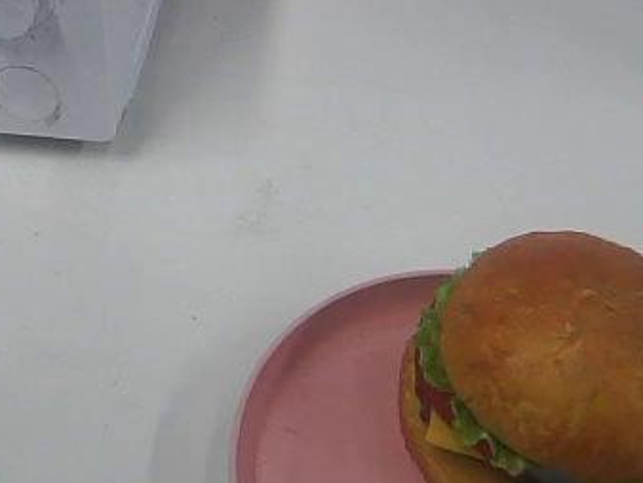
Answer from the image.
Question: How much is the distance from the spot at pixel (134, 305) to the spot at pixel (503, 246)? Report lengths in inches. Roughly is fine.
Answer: 7 in

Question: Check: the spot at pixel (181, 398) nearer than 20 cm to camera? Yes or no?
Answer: no

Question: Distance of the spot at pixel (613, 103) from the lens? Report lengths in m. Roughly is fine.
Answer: 0.61 m

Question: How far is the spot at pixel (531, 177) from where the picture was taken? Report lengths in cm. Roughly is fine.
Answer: 55 cm

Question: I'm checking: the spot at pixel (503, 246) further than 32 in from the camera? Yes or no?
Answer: no

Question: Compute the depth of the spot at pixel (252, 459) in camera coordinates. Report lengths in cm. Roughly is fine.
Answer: 39 cm

